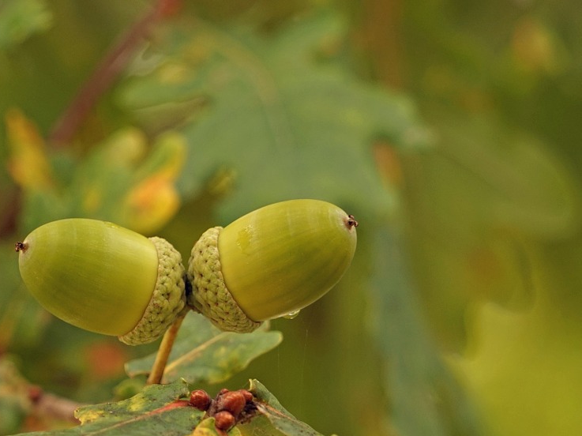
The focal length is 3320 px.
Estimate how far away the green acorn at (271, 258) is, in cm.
58.1
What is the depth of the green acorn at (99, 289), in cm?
58.3
